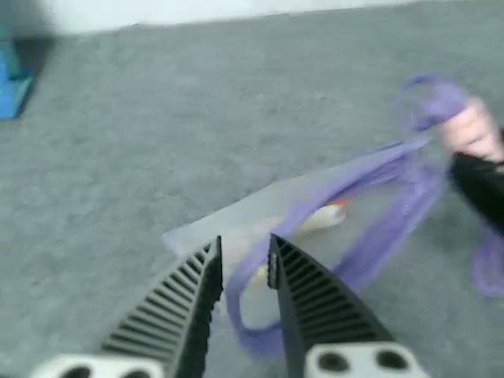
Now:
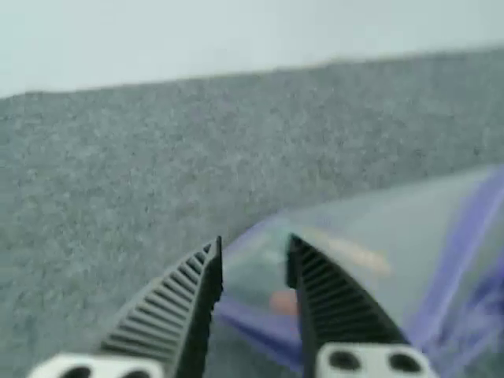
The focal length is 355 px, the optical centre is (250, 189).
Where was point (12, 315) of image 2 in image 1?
[134, 205]
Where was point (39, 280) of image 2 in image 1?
[154, 181]
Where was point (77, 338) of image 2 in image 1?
[182, 227]
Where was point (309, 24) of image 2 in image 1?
out of view
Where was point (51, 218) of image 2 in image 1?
[161, 134]
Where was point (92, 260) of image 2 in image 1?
[193, 171]
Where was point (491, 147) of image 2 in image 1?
out of view
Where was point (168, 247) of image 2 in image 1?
[255, 168]
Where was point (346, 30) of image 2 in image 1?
out of view
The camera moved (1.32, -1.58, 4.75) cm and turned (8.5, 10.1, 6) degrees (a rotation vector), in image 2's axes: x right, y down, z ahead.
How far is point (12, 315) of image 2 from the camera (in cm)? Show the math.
Match in image 1: (134, 205)
Lens distortion: small
Corrected for the turn = (134, 205) rotated by (-8.5, -10.1, -6) degrees = (62, 279)
Parallax in x = 62 - 12 = 50 px
Pixels from centre = 62 - 250 = -188 px
Depth = (focal length * move right - pixels from centre * move ahead) / parallax = (355 * 1.32 - (-188) * 4.75) / 50 = (468.6 - (-893)) / 50 = 1361.6 / 50 = 27.2 cm
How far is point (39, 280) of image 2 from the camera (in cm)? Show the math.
Match in image 1: (154, 181)
Lens distortion: small
Corrected for the turn = (154, 181) rotated by (-8.5, -10.1, -6) degrees = (84, 250)
Parallax in x = 84 - 39 = 45 px
Pixels from centre = 84 - 250 = -166 px
Depth = (focal length * move right - pixels from centre * move ahead) / parallax = (355 * 1.32 - (-166) * 4.75) / 45 = (468.6 - (-788.5)) / 45 = 1257.1 / 45 = 27.9 cm
